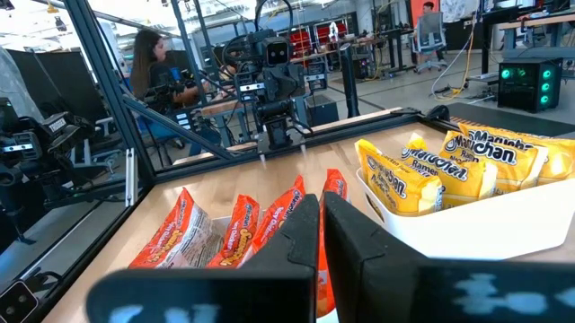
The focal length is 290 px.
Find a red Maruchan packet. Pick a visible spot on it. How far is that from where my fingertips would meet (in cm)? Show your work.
Where the fingertips would meet: pixel (316, 211), depth ≈ 10.9 cm
Red Maruchan packet: pixel (243, 225), depth ≈ 29.3 cm
Forward = object depth - fingertip depth = 29.3 - 10.9 = 18.4 cm
Right of the fingertips ≈ -5.5 cm
Down from the fingertips ≈ 4.5 cm
Straight-line distance = √(forward² + right² + down²) = √(18.4² + (-5.5)² + 4.5²) = 19.7 cm
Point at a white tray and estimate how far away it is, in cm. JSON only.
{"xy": [504, 227], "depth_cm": 27.6}
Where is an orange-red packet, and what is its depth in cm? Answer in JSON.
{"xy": [334, 178], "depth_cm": 30.1}
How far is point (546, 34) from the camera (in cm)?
306.1
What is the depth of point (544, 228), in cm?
28.2
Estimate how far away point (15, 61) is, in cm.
289.1
